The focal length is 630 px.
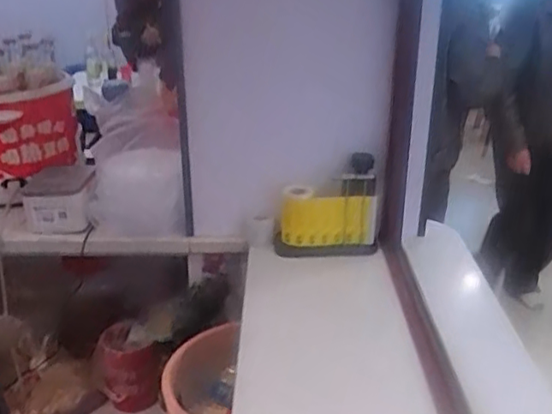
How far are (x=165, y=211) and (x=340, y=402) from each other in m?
0.416

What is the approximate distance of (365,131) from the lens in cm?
95.6

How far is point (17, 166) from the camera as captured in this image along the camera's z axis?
1.023 meters

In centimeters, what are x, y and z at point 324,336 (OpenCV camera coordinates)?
(6.4, 17.0, 82.4)

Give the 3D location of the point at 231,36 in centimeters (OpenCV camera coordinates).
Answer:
(-8.7, -33.2, 122.2)

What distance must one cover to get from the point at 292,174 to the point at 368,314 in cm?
28.9

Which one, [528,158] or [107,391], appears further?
[528,158]

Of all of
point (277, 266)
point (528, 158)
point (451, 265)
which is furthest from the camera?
point (528, 158)

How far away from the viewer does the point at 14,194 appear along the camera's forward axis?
3.364 ft

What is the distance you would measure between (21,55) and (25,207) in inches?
9.86

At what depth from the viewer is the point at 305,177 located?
101.2cm

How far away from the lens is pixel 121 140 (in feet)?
3.181

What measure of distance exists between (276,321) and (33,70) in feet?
1.859

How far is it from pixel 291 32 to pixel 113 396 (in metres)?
0.762

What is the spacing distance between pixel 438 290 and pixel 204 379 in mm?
437

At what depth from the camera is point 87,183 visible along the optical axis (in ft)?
3.252

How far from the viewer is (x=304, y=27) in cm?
103.4

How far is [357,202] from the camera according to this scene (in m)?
0.954

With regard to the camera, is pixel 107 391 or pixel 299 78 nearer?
pixel 299 78

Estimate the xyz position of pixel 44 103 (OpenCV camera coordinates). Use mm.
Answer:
(-375, -167, 1013)

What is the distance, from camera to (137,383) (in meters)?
1.197

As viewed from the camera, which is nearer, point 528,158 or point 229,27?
point 229,27

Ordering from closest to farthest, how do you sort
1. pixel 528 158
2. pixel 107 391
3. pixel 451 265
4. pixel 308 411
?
pixel 308 411 → pixel 451 265 → pixel 107 391 → pixel 528 158
